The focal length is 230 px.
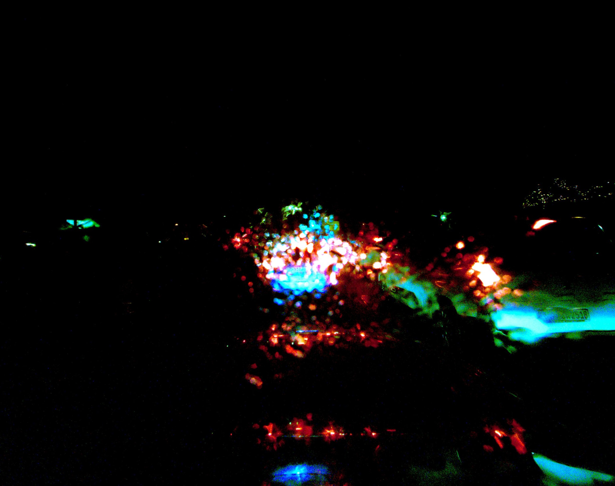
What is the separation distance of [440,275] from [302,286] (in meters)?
3.18

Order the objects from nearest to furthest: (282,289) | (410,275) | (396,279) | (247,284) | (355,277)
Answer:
1. (410,275)
2. (396,279)
3. (282,289)
4. (247,284)
5. (355,277)

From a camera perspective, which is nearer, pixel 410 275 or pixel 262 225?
pixel 410 275

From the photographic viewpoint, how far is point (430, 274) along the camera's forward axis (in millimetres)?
3639

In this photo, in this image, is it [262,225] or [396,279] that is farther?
[262,225]

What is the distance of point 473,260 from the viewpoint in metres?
2.80

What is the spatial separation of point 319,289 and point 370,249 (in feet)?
16.0

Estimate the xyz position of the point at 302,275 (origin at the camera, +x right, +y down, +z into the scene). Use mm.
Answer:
(-229, 831, 5701)

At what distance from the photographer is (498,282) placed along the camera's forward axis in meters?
2.64

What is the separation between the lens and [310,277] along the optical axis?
18.7 feet

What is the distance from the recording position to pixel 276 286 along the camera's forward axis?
225 inches

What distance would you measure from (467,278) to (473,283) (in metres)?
0.08

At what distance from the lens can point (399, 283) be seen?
491 cm

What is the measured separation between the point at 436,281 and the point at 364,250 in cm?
648

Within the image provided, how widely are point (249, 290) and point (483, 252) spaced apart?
6.52 m

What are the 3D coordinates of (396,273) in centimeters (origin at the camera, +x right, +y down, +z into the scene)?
(187, 69, 510)

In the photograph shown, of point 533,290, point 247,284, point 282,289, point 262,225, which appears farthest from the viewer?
point 262,225

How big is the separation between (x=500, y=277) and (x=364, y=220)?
46.1 meters

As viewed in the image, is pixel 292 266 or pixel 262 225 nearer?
pixel 292 266

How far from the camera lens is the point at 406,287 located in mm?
4482

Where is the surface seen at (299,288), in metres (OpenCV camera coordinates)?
(-0.31, 1.15, 5.67)

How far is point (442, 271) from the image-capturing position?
332 cm

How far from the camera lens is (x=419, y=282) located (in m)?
3.98
